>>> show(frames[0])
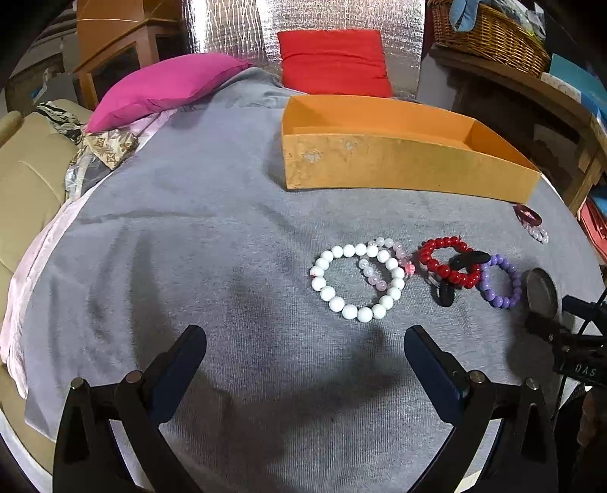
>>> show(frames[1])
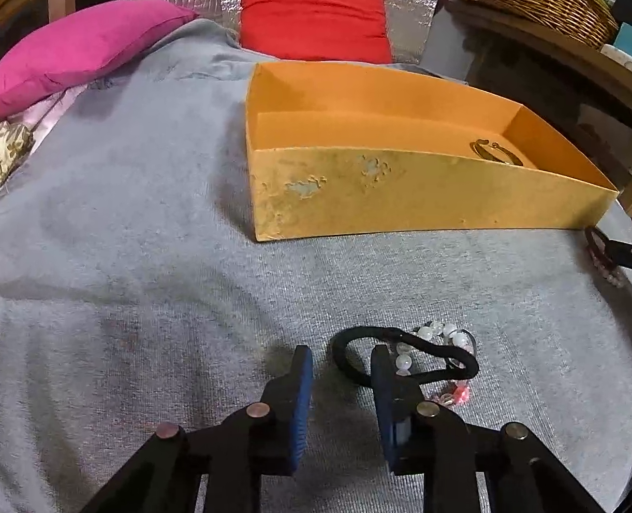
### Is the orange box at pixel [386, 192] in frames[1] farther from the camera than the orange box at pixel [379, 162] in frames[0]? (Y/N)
N

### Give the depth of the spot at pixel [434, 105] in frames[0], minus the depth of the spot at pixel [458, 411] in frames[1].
702 millimetres

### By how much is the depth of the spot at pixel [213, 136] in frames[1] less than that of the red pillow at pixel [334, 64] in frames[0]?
338 millimetres

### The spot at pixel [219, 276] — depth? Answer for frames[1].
159 millimetres

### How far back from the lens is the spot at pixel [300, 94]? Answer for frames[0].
537 millimetres

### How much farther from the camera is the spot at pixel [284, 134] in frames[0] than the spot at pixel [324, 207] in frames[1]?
42 millimetres

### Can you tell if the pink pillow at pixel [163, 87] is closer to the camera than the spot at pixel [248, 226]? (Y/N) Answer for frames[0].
N

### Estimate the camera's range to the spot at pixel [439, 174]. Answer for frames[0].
209 millimetres

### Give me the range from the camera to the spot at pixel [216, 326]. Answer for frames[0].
147 millimetres

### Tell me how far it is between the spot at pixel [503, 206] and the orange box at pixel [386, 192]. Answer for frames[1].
98 millimetres

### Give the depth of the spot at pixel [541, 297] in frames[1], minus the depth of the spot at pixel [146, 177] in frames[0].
-130 millimetres

